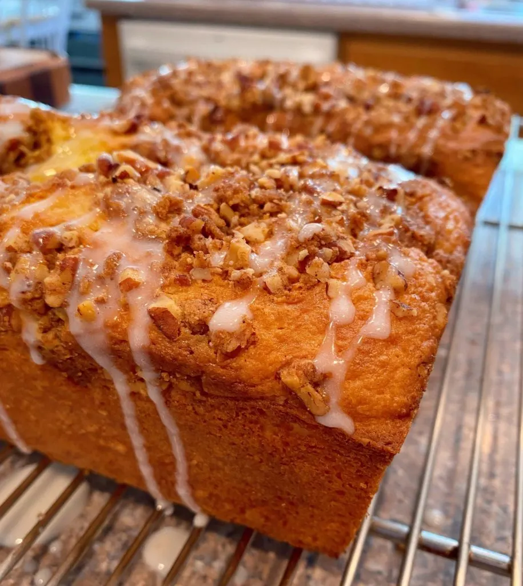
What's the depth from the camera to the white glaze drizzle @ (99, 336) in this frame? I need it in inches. 8.9 in from the camera.
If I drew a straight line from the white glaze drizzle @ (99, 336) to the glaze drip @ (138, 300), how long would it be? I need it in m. Close to 0.014 m.
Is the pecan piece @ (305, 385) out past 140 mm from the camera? yes
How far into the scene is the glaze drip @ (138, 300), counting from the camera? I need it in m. I'd estimate 0.227 m.
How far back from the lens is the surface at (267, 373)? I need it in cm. About 22.0 cm.
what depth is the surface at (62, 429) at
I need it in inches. Depth: 10.5 in.
